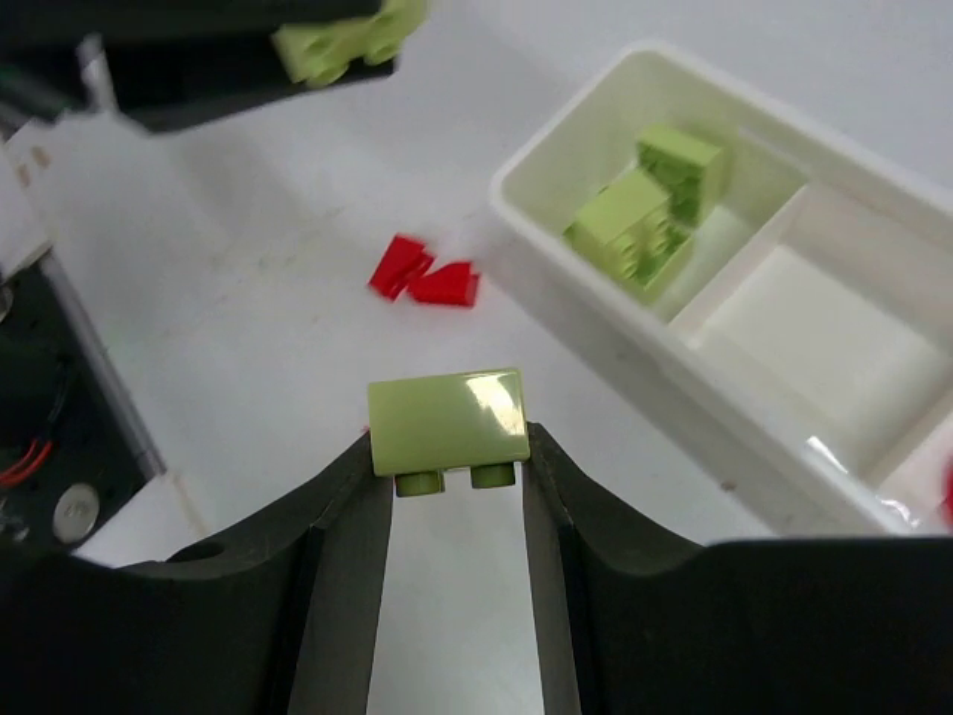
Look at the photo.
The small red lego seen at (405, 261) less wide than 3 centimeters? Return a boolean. true
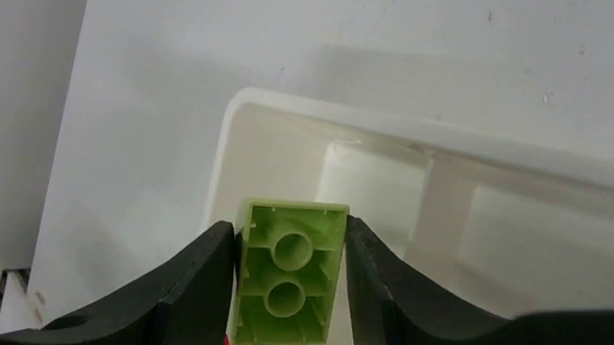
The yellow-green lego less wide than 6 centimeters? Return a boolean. true
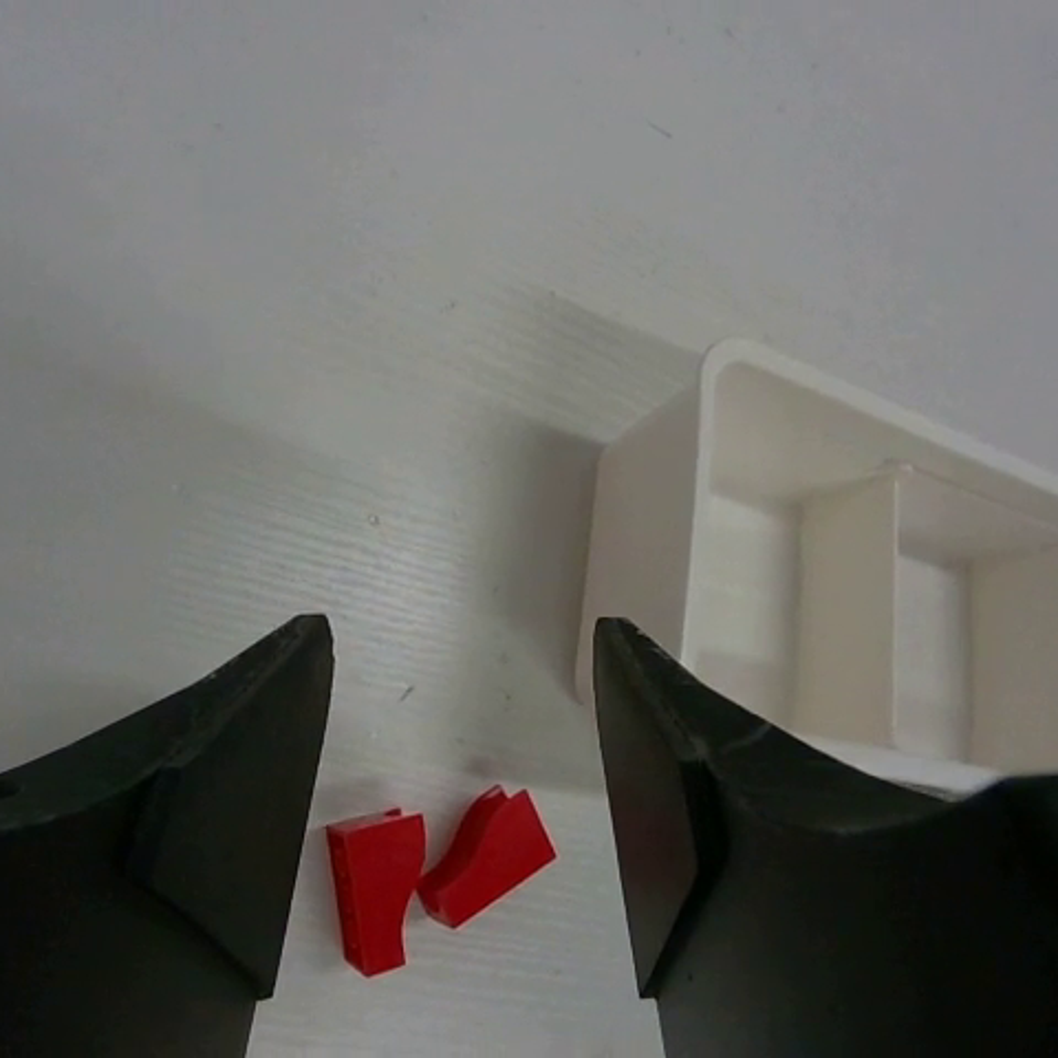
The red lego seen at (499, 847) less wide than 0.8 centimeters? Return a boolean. false
